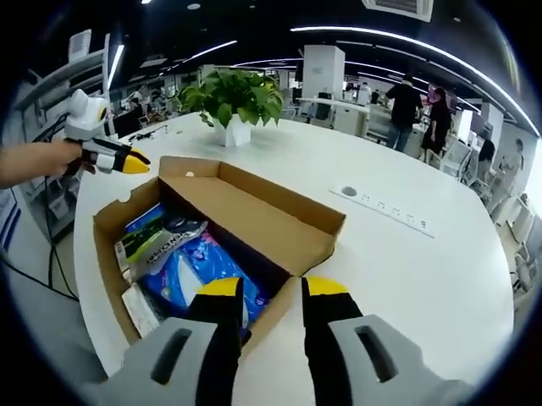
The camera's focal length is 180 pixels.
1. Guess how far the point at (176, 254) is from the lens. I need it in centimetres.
16.5cm
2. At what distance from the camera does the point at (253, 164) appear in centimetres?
51.6cm
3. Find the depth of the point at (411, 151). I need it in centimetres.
203.3cm
